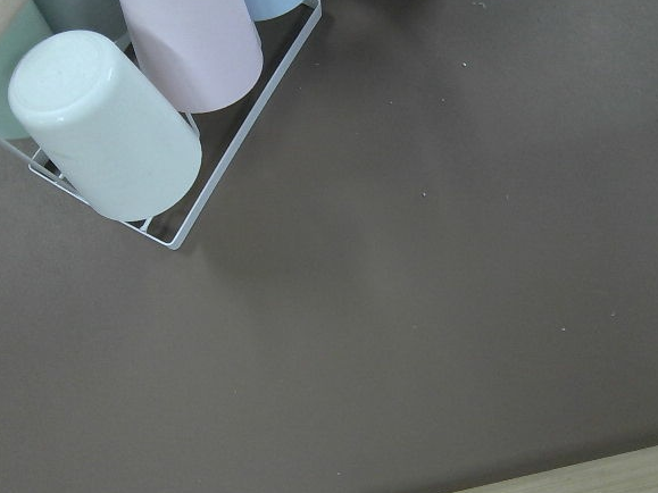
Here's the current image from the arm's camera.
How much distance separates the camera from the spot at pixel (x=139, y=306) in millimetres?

380

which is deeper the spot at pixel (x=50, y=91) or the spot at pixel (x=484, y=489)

spot at pixel (x=484, y=489)

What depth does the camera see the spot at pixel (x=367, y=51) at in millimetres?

420

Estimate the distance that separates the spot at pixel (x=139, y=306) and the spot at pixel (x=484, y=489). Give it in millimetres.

266

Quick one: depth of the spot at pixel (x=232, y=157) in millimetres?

401

